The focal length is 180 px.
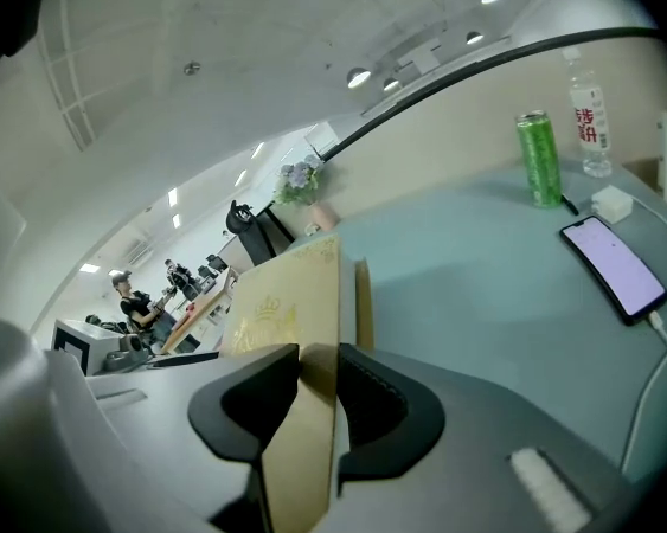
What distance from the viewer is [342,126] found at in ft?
14.03

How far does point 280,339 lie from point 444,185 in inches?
22.09

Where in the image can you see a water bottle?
(588, 110)

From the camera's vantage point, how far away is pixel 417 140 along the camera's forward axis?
15.96 inches

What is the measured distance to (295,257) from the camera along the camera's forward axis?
0.15 meters

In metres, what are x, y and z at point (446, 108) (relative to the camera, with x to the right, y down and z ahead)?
(0.292, -0.388, 0.309)

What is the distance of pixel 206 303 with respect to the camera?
1.22m

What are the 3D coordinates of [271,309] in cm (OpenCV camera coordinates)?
(-5.0, 3.6, 13.8)

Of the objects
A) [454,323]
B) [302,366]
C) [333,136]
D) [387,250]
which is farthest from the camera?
[333,136]

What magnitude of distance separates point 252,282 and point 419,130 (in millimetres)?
542

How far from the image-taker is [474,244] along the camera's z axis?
0.25 meters

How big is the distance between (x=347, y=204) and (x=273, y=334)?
0.64m

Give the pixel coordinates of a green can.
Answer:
(540, 159)

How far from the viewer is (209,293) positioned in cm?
154.9

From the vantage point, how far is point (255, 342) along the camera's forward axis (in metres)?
0.13

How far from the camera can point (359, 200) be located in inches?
25.38

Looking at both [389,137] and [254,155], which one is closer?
[389,137]

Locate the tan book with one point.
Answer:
(294, 436)

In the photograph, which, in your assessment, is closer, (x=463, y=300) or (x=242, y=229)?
(x=463, y=300)

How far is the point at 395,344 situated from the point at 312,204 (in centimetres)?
61.1
